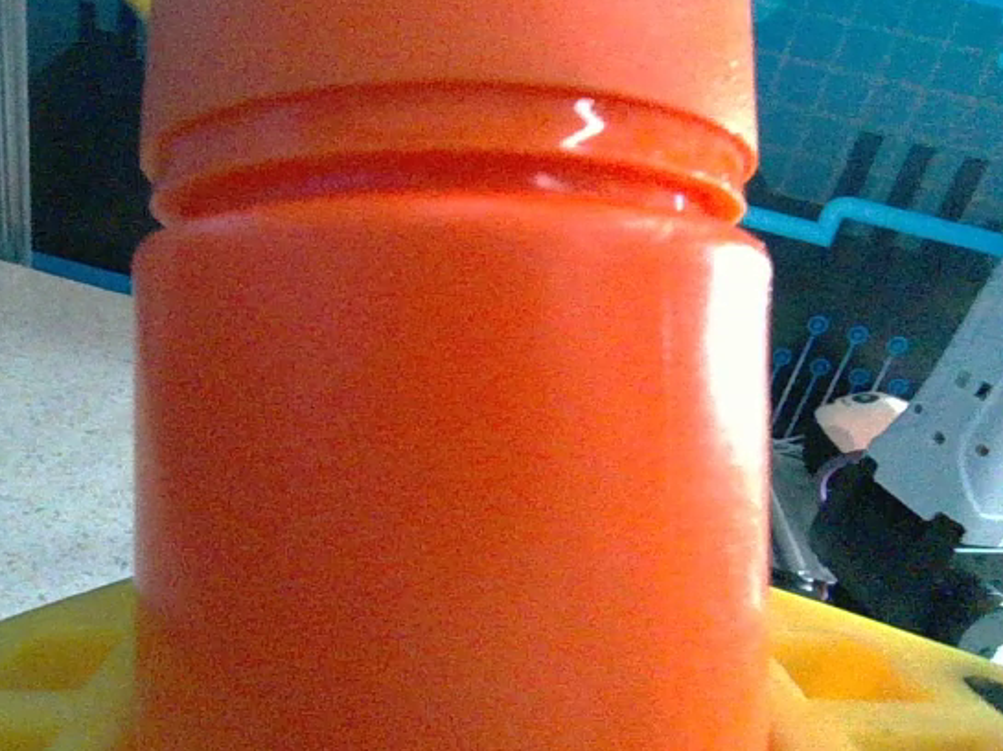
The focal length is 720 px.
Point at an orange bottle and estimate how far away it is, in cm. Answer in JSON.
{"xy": [453, 289], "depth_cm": 4.4}
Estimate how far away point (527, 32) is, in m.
0.046
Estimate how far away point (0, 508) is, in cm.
42.1
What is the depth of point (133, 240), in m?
0.739
